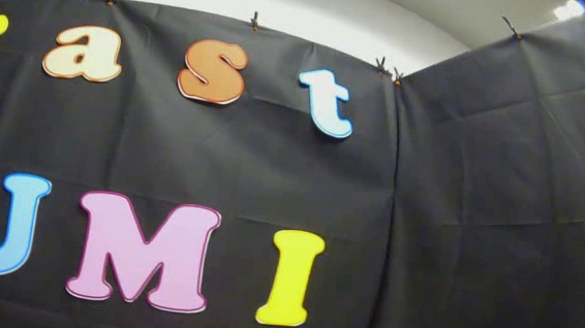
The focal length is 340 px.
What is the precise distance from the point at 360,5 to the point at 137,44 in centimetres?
180.0

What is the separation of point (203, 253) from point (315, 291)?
348 mm

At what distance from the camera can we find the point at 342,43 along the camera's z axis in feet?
5.320

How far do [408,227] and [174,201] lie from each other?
753 mm

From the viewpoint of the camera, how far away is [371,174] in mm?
1115

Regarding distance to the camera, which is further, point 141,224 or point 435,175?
point 435,175

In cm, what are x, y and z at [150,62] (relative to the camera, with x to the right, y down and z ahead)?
(-40.4, -36.9, 91.6)

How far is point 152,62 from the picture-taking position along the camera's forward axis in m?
0.919

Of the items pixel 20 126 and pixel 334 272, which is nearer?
pixel 20 126

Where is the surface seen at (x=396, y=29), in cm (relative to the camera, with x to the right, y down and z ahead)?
(91.7, -116.0, 231.0)

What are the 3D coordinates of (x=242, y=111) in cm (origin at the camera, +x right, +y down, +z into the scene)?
(-14.2, -17.6, 97.9)

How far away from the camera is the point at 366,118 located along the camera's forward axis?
1210mm

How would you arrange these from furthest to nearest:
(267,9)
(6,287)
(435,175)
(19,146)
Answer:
(267,9), (435,175), (19,146), (6,287)

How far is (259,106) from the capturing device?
1.014 metres

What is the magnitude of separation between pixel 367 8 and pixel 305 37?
1.078m

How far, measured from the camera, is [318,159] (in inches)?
40.52

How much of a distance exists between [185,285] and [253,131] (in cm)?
52.0

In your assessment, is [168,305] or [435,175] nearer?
[168,305]

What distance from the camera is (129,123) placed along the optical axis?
0.804 m

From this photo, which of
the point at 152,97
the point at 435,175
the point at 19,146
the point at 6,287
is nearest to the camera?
the point at 6,287

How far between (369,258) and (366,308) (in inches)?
6.92

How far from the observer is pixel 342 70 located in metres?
1.270

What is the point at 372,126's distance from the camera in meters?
1.207
